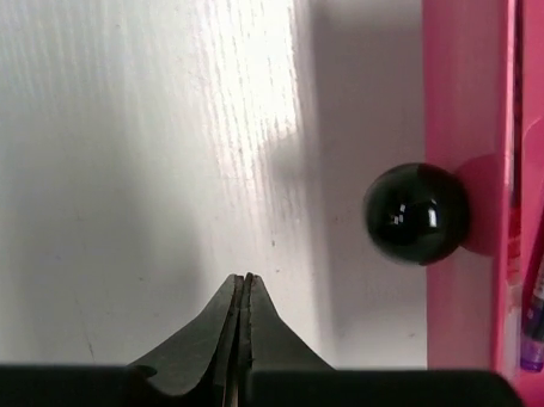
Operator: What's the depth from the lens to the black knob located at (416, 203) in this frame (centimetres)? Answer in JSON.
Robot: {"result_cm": 13.0}
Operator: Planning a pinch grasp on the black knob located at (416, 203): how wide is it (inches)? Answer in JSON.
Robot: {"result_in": 1.1}
